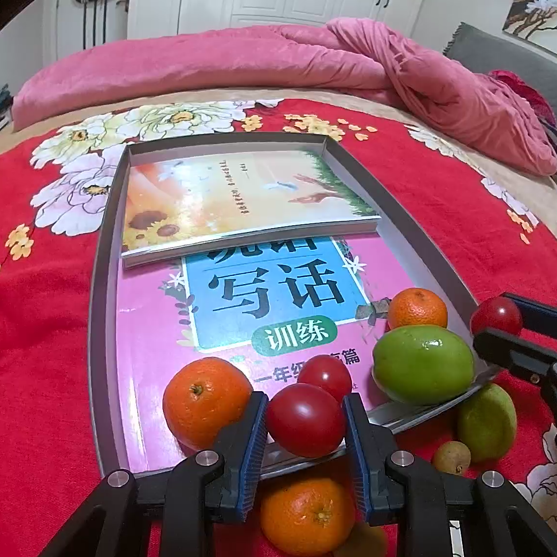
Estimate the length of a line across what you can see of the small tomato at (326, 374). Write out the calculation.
True span ≈ 2.4 cm
Endpoints: (305, 363), (352, 388)
Apparent span = √((352 - 305)² + (388 - 363)²) = 53 px
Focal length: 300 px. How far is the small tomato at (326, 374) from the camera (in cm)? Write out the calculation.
Distance = focal length × true span / apparent span = 300 × 2.4 / 53 = 13.6 cm
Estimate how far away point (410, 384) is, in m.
0.13
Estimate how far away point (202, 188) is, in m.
0.22
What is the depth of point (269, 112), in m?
0.35
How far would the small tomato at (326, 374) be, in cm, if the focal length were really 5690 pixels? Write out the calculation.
Distance = focal length × true span / apparent span = 5690 × 2.4 / 53 = 257.7 cm
